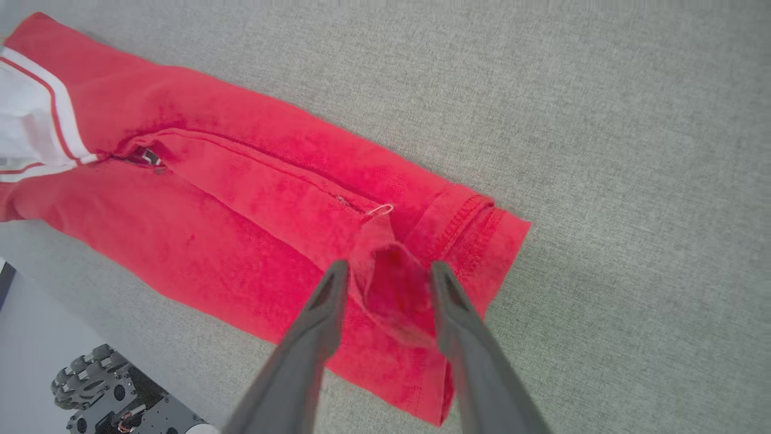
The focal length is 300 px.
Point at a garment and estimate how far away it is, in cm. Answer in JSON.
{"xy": [263, 194], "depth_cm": 17.2}
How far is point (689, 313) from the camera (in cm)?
13.1
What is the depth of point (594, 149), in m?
0.149
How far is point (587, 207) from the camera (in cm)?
14.6
